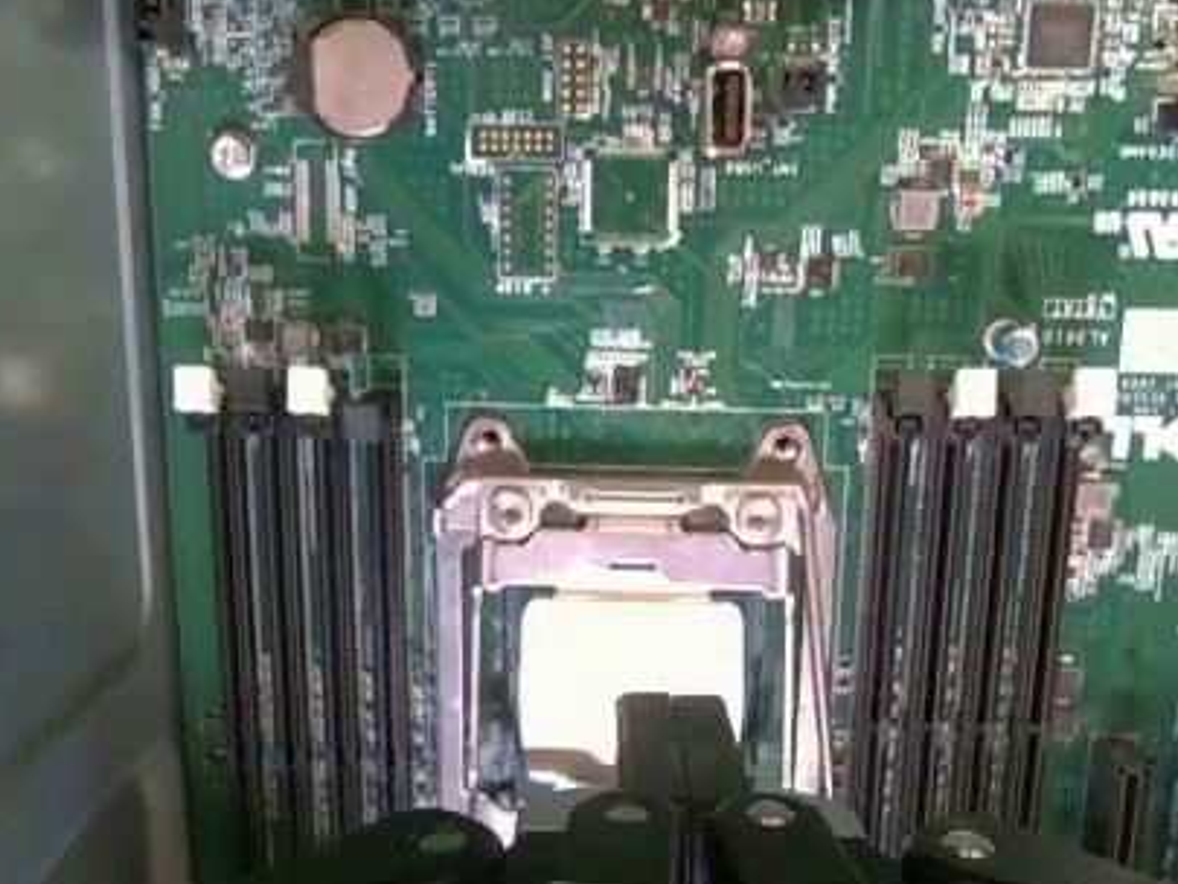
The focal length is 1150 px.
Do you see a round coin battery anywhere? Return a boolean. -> true
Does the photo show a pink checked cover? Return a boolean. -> false
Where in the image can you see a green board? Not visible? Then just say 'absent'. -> [868, 190]
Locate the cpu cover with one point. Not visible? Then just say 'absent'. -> [618, 519]
